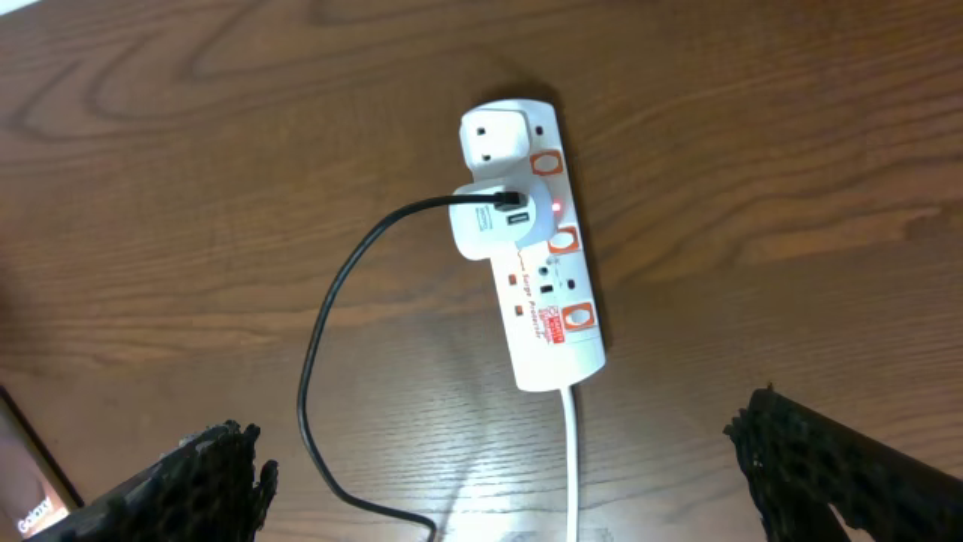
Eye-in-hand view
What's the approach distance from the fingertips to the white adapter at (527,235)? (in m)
0.231 meters
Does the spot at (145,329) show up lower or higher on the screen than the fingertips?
higher
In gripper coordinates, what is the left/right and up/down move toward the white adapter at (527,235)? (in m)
right: 0.032 meters, down: 0.043 meters
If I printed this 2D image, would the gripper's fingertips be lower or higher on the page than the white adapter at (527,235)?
lower
